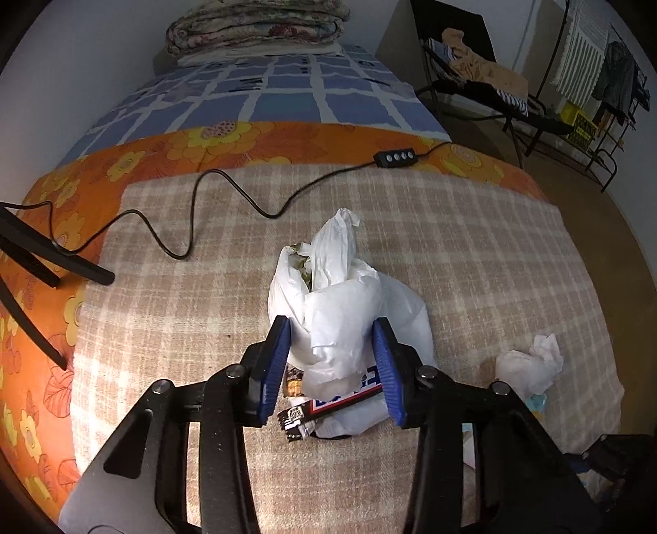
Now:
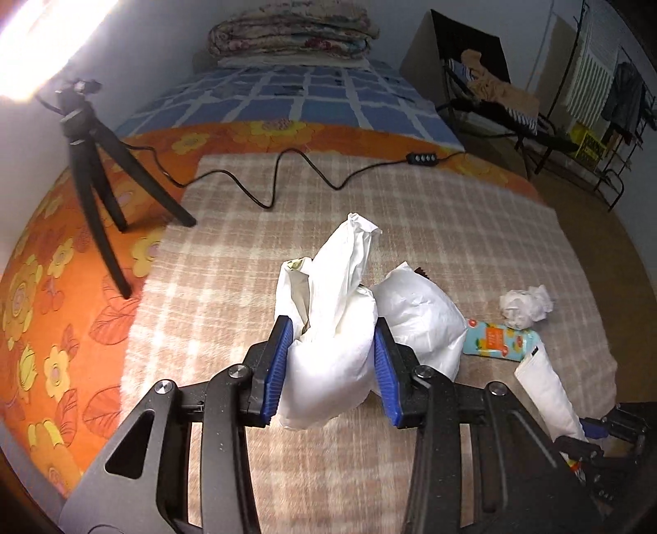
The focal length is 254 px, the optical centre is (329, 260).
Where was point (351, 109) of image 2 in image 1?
[314, 99]
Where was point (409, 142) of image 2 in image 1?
[380, 135]
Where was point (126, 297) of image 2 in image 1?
[63, 368]
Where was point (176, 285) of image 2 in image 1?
[98, 362]
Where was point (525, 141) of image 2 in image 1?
[514, 122]
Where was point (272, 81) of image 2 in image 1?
[230, 76]
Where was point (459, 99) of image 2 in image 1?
[442, 81]
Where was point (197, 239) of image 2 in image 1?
[113, 303]
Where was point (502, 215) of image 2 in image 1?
[501, 226]
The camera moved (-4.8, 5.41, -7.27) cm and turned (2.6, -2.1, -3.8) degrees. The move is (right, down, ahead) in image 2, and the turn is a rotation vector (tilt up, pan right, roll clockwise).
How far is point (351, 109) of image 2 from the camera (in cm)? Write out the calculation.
In image 1: (314, 99)
Lens distortion: too large to triangulate
Depth by eye ≈ 54.0 cm
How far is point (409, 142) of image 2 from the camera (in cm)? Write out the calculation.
In image 1: (380, 135)
Lens distortion: too large to triangulate
Depth by eye ≈ 42.0 cm
